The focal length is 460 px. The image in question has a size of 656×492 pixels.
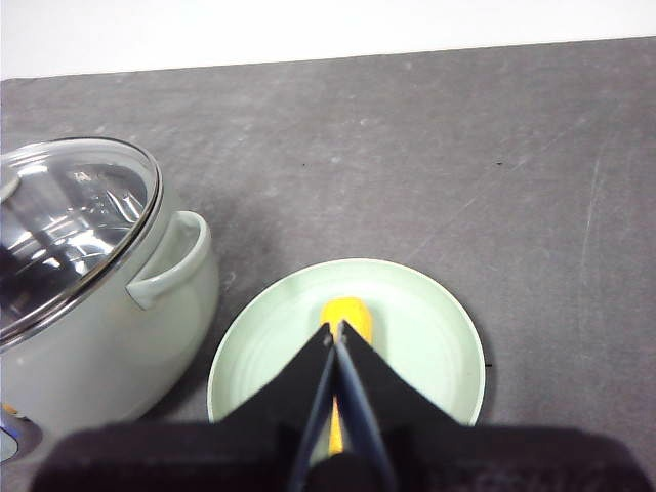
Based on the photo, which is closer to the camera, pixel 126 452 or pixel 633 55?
pixel 126 452

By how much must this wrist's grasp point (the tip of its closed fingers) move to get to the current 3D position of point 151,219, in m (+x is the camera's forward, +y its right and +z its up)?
(0.181, -0.125, 0.043)

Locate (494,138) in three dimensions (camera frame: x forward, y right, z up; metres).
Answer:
(0.531, 0.181, 0.121)

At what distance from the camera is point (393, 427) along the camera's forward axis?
0.07 m

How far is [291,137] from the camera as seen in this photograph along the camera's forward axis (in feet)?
2.01

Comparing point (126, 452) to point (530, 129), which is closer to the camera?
point (126, 452)

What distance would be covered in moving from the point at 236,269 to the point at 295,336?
112 mm

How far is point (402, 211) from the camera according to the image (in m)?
0.47

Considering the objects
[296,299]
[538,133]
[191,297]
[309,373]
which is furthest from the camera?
[538,133]

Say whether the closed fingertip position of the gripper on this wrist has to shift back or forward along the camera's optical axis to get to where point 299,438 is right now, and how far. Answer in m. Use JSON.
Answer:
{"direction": "back", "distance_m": 0.059}

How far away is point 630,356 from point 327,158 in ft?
1.22

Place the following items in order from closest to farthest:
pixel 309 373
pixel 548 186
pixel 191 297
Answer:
pixel 309 373 < pixel 191 297 < pixel 548 186

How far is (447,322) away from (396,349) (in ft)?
0.15

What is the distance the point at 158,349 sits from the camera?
31.8 cm

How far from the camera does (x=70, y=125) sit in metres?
0.76

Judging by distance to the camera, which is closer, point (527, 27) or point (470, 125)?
point (470, 125)

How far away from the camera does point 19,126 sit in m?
0.79

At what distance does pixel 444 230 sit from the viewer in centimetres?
44.5

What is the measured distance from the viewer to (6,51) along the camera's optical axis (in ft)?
3.02

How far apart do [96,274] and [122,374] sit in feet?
0.23

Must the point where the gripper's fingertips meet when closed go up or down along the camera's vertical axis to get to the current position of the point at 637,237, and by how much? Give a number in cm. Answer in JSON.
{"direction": "up", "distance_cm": 3.2}

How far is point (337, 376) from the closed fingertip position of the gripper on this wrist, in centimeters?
2.0

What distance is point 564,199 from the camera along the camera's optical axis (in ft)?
1.45

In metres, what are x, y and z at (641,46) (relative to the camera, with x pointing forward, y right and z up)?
(0.616, 0.407, 0.265)

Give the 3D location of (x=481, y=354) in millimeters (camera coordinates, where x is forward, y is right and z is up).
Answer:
(317, 99, -75)

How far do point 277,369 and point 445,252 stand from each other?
183 millimetres

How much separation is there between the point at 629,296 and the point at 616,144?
0.20m
